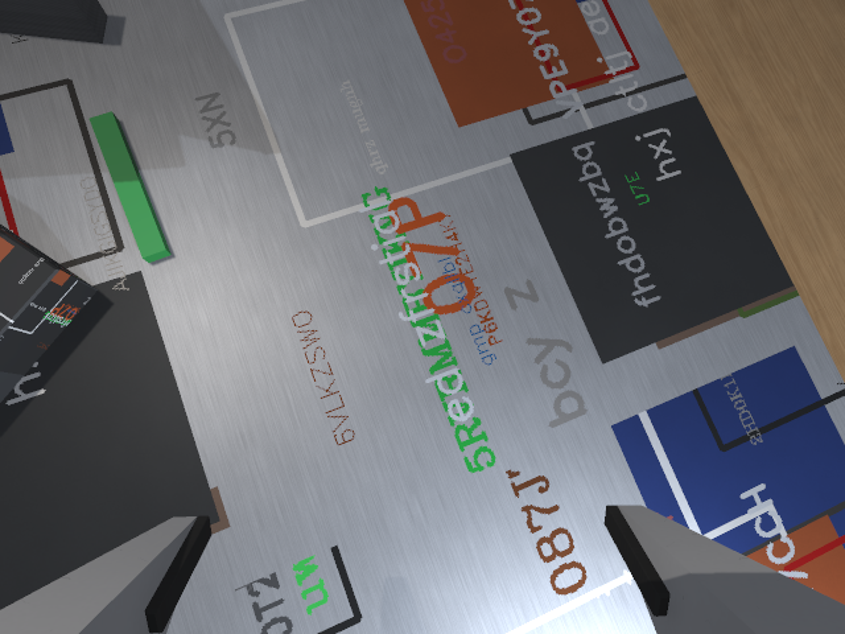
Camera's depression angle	76 deg
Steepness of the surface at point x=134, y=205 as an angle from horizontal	0 deg
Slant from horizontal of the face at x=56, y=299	90 deg
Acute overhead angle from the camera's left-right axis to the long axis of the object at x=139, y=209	66 deg
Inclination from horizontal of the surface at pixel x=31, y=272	0 deg
